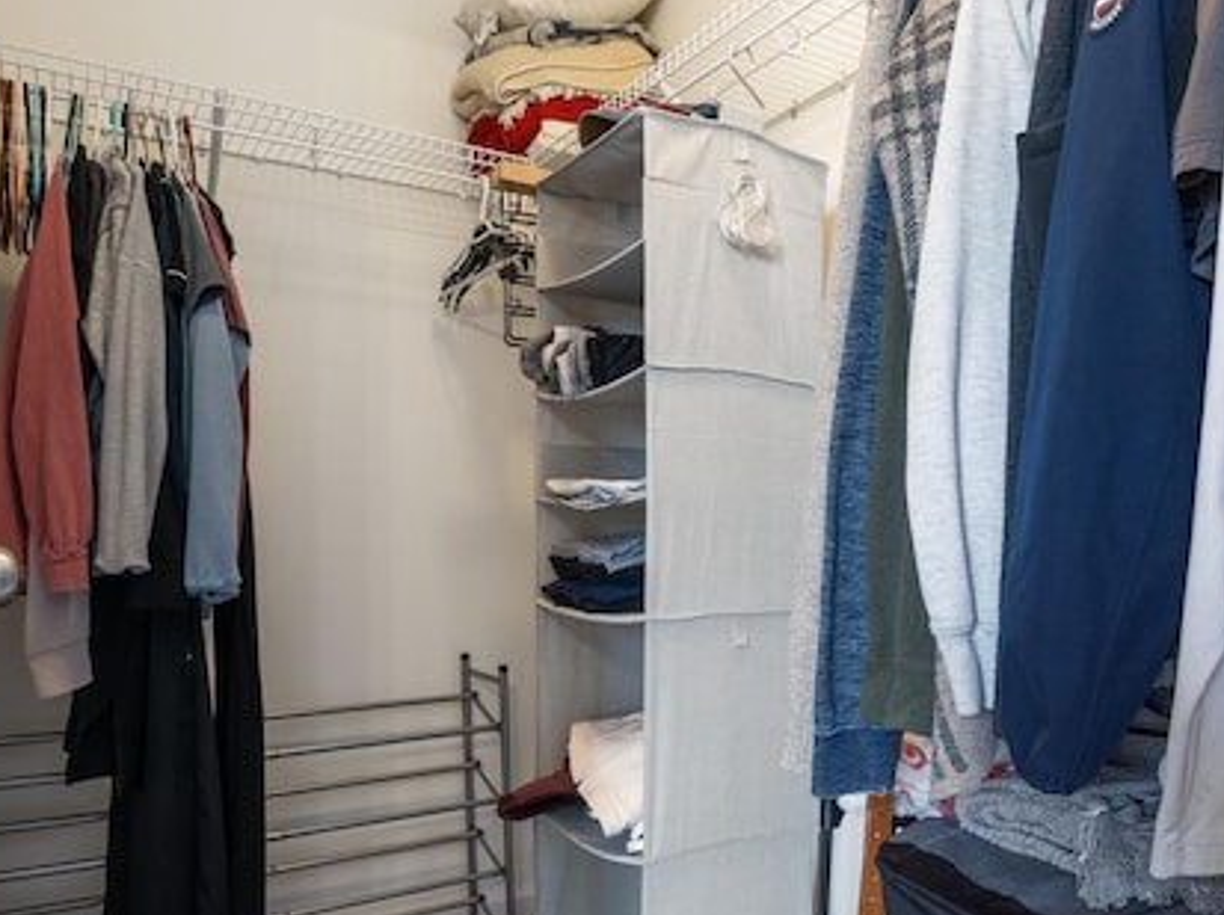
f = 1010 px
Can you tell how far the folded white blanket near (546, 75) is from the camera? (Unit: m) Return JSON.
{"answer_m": 1.95}
